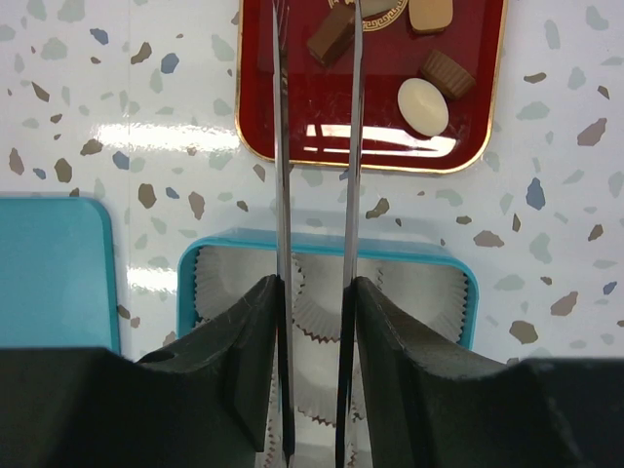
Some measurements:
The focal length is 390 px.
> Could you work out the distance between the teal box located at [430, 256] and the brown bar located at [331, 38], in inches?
Looks like 5.9 inches.
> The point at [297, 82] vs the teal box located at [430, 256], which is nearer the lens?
The teal box located at [430, 256] is closest.
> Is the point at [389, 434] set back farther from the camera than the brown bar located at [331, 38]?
no
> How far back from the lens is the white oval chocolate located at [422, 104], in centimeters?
Close to 24.3 centimeters.
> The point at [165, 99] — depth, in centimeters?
The point at [165, 99] sits about 28.2 centimeters away.
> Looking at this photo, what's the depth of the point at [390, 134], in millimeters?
It's 266 millimeters away.
